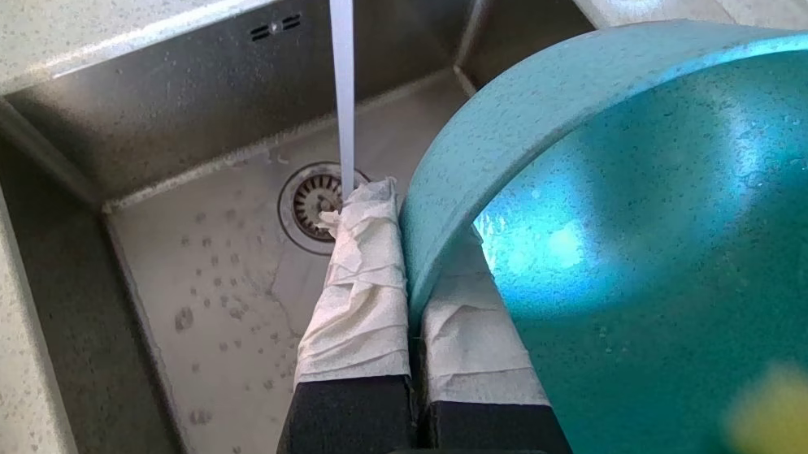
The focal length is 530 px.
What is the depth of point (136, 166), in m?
0.567
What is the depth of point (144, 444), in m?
0.430
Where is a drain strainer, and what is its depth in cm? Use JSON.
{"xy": [310, 194], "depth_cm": 62.2}
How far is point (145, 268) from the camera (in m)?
0.580
